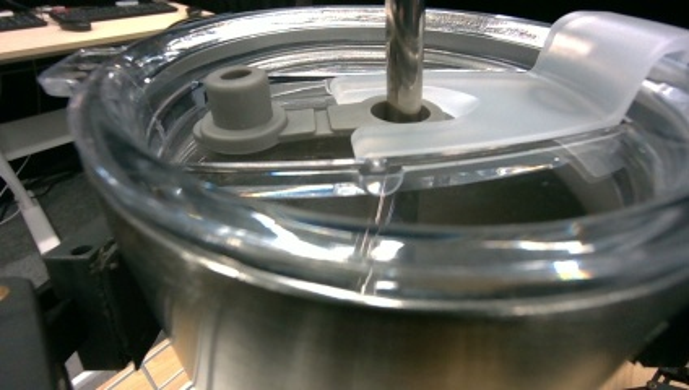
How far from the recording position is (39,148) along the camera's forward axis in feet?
4.721

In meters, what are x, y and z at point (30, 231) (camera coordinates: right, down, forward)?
(-1.254, 0.144, 1.394)

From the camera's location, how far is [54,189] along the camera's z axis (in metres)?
1.637

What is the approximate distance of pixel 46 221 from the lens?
1418 mm

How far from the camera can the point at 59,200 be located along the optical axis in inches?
62.09

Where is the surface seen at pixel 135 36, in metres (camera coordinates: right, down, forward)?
(-0.716, -0.544, 1.198)

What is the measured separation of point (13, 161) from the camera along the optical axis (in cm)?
159.7

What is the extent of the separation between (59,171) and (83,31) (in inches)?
35.55

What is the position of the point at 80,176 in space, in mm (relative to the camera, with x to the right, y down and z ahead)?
(-1308, -94, 1731)

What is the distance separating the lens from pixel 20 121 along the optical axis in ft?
4.689

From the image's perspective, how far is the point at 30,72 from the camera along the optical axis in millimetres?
1437

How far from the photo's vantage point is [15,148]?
1380mm

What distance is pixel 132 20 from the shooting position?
1.309 m
